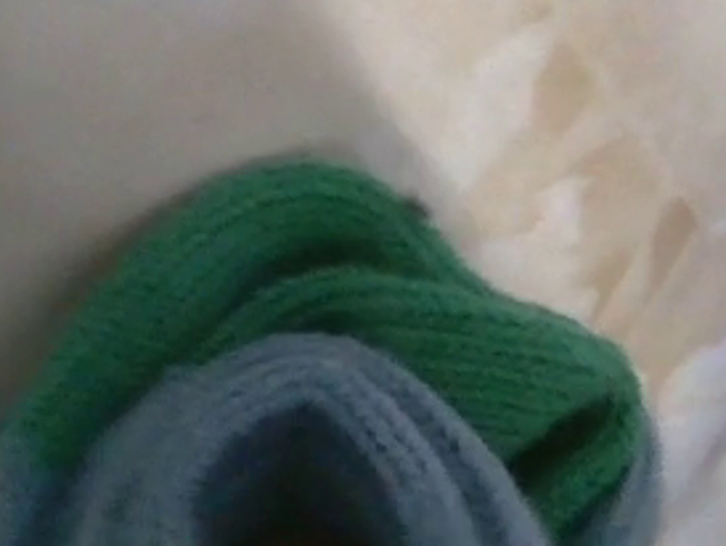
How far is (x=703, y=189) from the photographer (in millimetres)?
127

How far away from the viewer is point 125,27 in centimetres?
6.7

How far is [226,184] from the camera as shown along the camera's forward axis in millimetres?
79

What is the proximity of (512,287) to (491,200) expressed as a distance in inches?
0.58

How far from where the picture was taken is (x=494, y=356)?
86 mm

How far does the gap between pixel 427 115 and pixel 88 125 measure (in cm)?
3.2

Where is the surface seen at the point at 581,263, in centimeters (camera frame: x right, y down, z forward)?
(2.4, -0.1, 12.1)

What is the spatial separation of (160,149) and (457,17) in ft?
0.091

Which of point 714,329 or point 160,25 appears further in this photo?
point 714,329

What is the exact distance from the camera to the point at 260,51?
0.076 meters

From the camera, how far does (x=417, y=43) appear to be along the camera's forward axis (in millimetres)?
85

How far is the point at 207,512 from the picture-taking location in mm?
70

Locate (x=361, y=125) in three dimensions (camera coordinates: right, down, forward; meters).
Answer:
(0.000, -0.012, 0.086)

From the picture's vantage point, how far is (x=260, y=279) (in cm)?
8.1

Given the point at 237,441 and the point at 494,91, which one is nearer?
the point at 237,441

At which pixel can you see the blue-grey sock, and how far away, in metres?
(271,462), 0.073 metres

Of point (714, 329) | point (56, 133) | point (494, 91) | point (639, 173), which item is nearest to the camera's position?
point (56, 133)

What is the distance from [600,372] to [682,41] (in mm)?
38
